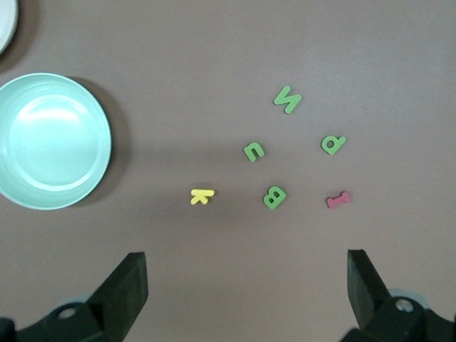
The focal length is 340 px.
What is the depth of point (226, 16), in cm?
49.4
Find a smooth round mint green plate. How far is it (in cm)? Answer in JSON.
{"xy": [48, 126], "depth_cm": 50.8}
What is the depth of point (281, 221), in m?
0.505
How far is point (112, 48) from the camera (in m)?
0.503
